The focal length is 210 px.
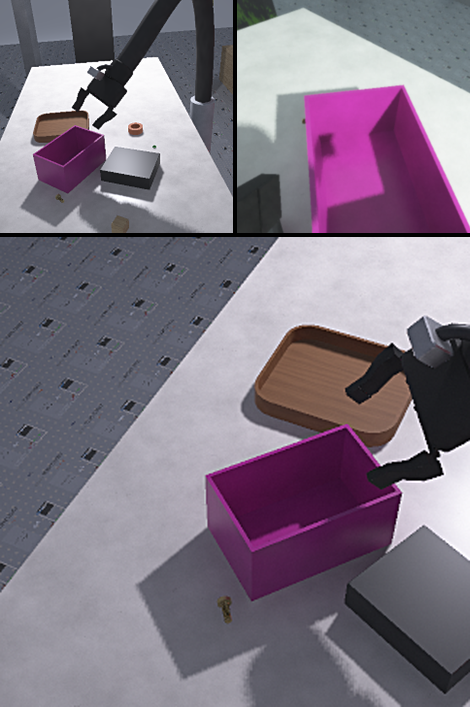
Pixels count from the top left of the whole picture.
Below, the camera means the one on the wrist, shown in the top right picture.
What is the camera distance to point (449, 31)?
223.9cm

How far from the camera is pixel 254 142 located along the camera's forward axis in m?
0.315

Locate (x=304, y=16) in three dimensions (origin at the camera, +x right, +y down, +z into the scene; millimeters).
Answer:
(-105, -231, 539)

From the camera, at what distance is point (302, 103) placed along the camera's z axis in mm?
359

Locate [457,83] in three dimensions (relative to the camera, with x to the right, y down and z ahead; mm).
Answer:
(878, -285, 1685)

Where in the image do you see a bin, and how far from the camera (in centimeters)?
[376,190], 25.8 centimeters

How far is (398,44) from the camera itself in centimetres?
206.0

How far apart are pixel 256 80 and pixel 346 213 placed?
0.267 m

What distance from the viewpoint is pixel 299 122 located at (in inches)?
13.14

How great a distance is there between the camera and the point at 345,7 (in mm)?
2523

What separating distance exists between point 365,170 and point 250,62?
28.9 cm

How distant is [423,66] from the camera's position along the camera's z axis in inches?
72.28

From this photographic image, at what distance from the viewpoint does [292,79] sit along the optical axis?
0.395 meters
